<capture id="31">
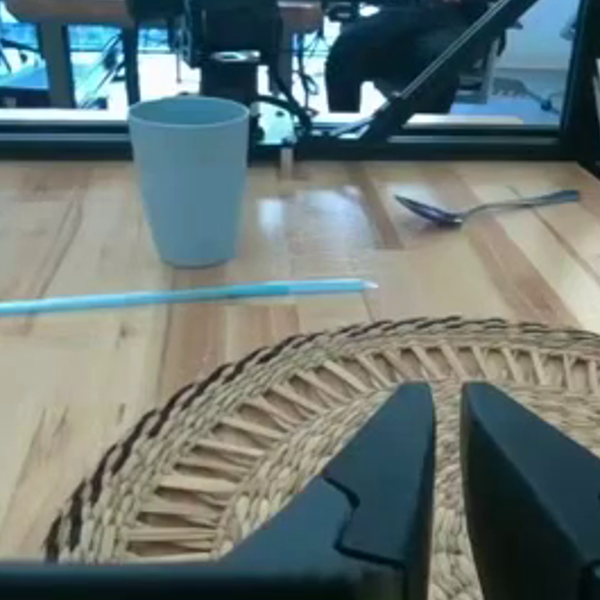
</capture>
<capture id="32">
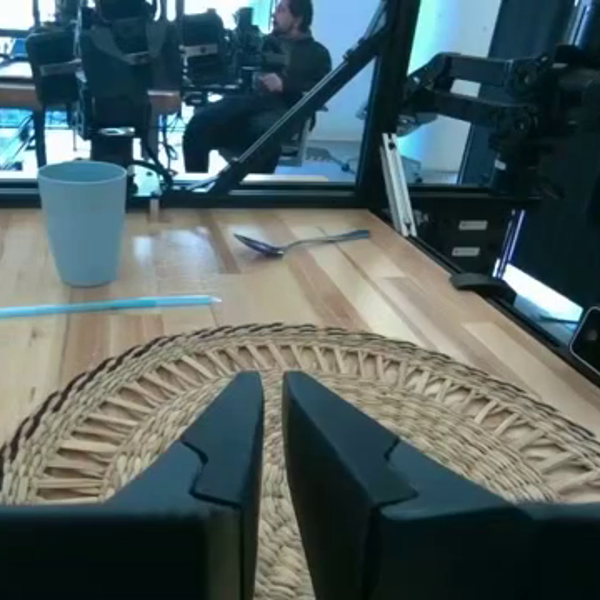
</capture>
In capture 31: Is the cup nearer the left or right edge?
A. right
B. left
B

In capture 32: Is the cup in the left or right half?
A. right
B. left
B

